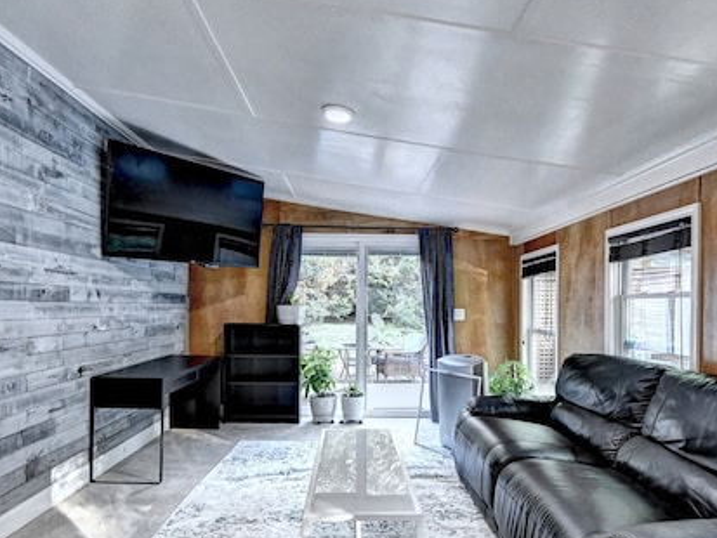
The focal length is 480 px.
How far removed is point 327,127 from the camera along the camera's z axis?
313 cm

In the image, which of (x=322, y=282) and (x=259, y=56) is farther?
(x=322, y=282)

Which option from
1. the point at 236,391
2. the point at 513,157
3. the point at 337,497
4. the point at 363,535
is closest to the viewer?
the point at 337,497

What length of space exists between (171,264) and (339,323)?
76.3 inches

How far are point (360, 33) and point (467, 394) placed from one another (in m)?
3.04

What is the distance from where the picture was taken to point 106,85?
9.96ft

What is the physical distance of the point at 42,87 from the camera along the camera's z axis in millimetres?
2902

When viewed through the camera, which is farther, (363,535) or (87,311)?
(87,311)

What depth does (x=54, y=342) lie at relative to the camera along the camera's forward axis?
114 inches

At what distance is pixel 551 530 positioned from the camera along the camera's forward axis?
181 centimetres

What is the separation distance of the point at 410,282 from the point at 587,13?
398 centimetres

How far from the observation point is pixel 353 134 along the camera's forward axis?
10.4 feet

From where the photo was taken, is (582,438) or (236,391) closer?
(582,438)

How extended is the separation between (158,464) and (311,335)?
2264mm

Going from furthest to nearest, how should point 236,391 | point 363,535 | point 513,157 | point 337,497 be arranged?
point 236,391, point 513,157, point 363,535, point 337,497

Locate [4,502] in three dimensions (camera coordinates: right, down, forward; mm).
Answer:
(-1907, 1260, 2434)

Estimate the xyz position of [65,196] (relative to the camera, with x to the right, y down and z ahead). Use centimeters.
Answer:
(-191, -46, 310)

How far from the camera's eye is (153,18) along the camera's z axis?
217cm

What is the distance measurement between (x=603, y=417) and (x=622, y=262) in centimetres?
130

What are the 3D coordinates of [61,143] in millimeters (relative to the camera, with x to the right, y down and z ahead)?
(-1912, -799, 3095)

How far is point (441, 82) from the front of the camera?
2.31 meters

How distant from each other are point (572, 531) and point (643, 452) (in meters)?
0.87

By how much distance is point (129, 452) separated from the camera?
3.81 meters
